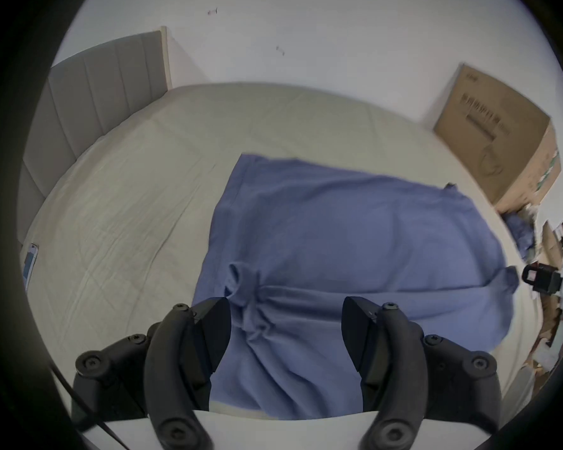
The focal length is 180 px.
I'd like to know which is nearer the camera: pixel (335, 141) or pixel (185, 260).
pixel (185, 260)
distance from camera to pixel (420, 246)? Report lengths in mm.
221 millimeters
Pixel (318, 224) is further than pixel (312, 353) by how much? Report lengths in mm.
84 millimeters
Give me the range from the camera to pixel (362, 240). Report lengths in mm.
218 millimeters
